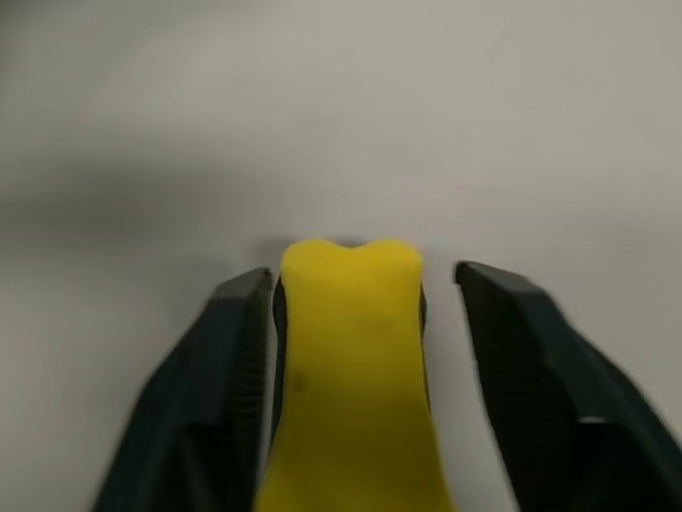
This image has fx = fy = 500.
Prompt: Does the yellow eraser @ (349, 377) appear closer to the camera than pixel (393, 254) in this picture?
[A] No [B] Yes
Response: B

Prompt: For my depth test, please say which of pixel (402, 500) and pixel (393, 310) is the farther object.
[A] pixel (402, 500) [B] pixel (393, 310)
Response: B

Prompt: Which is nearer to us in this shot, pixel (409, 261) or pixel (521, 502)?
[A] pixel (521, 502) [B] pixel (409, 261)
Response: A

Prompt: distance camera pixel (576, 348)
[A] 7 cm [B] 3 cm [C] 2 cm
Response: A

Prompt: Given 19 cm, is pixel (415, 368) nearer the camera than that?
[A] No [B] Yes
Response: B

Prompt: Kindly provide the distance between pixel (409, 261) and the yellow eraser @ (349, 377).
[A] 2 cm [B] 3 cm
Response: B

